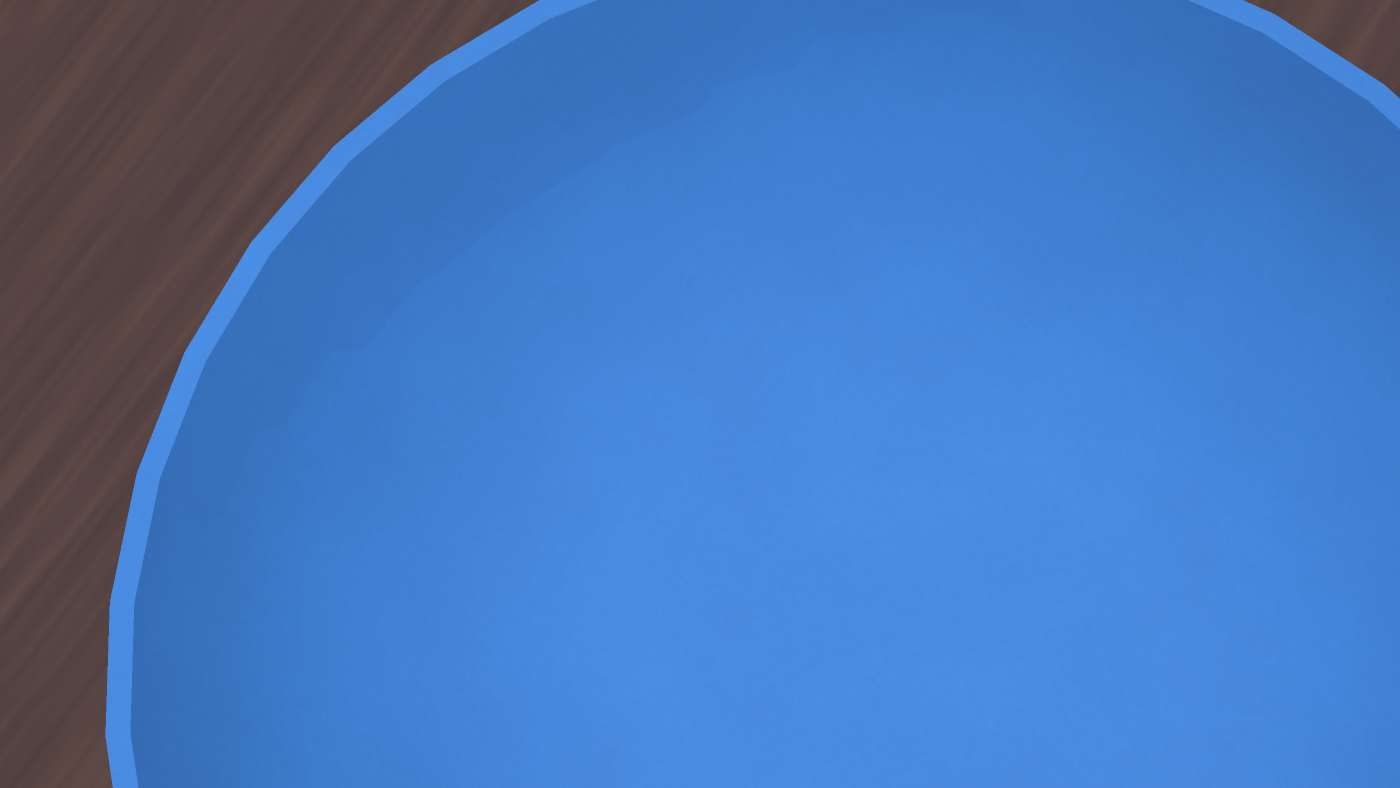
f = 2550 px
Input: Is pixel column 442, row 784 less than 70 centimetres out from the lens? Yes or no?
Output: yes
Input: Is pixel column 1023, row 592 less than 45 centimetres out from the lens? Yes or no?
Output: yes
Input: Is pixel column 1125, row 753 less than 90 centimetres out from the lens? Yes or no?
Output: yes
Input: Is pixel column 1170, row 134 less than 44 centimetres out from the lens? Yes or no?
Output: yes
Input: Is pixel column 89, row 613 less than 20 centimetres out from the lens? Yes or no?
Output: no
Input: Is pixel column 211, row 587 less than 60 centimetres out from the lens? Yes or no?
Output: yes
